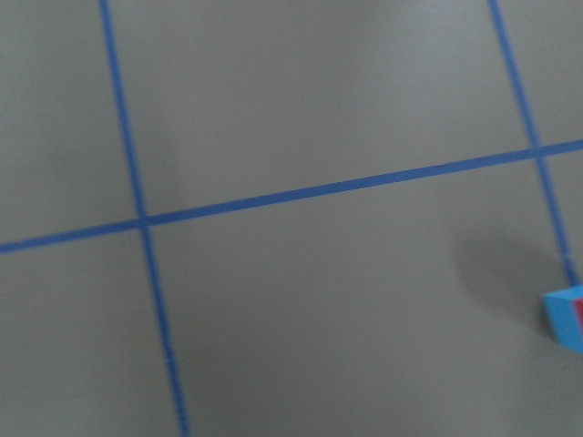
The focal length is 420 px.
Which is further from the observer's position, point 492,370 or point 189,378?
point 189,378

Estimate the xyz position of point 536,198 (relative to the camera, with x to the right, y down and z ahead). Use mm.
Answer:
(240, -21, 414)

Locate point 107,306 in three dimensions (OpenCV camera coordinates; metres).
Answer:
(-0.194, 0.090, 0.444)

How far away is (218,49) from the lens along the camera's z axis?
45.3cm

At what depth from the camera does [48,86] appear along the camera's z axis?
0.470m

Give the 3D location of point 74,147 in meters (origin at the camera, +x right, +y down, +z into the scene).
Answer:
(-0.239, -0.080, 0.464)

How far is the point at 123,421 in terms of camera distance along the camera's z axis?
43.4 centimetres

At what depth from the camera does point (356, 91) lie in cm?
43.6

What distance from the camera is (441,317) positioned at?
418 mm

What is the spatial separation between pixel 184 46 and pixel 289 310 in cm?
30.4

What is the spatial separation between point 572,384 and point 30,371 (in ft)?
1.789

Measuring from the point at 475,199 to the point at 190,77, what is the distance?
32.1 cm

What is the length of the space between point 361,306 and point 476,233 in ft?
0.443

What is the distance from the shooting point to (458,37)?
42.6 centimetres

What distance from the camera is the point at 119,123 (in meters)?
0.449

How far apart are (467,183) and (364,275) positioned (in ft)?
0.450

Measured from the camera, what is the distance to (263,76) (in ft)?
1.467

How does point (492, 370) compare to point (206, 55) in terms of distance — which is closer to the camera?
point (492, 370)

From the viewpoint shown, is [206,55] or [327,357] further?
[206,55]

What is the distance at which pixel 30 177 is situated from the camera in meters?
0.470

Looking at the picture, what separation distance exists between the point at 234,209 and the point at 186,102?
131 mm
